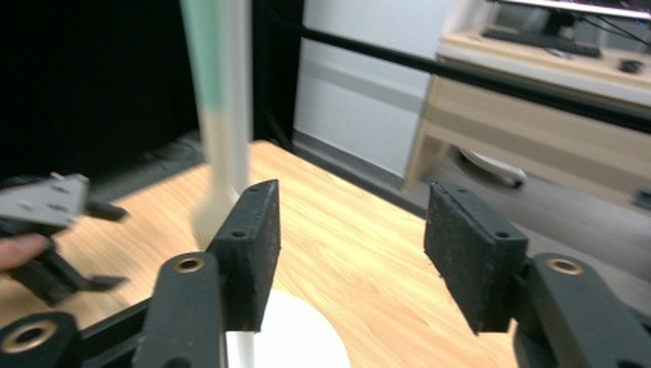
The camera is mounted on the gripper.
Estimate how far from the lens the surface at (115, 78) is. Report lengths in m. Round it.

1.3

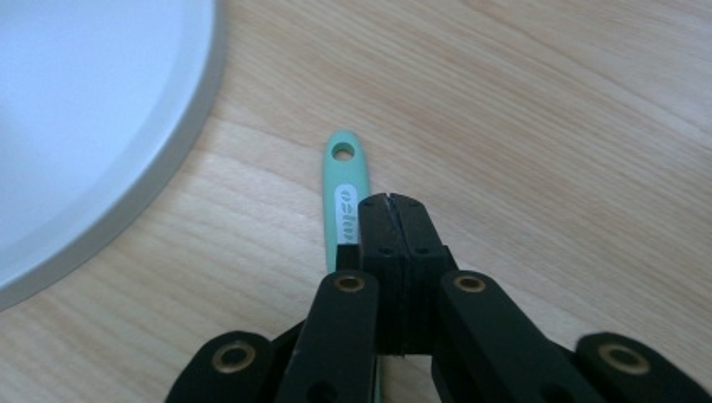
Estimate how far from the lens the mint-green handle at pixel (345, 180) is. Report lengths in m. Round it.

0.1

